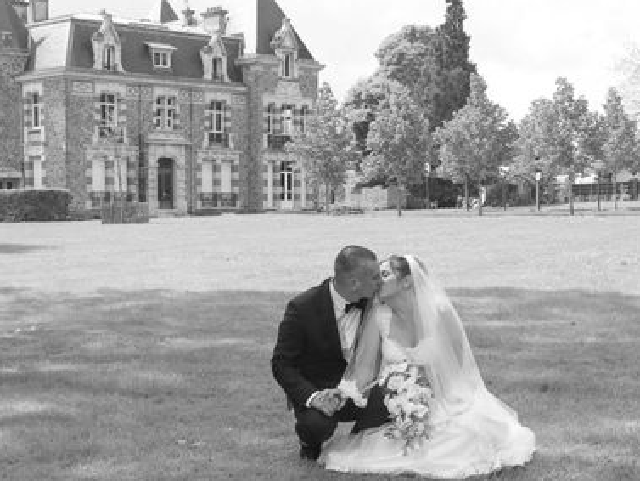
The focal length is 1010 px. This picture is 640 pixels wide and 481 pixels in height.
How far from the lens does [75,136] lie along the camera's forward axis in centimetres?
5747

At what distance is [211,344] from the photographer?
36.2 ft

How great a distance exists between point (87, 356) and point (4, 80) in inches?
2004

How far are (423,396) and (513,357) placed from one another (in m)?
3.80

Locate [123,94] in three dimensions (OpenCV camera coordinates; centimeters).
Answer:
(-1143, -847, 5941)

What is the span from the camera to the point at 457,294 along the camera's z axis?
15040 mm

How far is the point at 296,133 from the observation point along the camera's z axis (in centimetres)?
6457

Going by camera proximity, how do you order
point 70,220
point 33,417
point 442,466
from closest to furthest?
point 442,466 → point 33,417 → point 70,220

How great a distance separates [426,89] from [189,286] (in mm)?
64108

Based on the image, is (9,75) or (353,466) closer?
(353,466)

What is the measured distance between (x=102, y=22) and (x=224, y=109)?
949 cm

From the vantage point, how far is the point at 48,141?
57.6 metres

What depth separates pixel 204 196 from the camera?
6328cm

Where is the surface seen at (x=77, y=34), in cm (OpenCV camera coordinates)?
(-1373, -1162, 5810)

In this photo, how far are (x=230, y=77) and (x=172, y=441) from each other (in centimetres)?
5914

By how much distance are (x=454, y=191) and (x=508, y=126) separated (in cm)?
1528

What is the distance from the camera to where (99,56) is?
5826 centimetres

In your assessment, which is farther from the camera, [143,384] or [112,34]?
[112,34]

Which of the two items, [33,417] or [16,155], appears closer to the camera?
[33,417]

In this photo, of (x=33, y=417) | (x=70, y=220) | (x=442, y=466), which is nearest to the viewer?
(x=442, y=466)

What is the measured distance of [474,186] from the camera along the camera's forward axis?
76757mm

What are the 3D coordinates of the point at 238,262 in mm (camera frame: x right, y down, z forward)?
(-1716, 468, 21343)

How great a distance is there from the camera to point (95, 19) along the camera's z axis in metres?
59.0
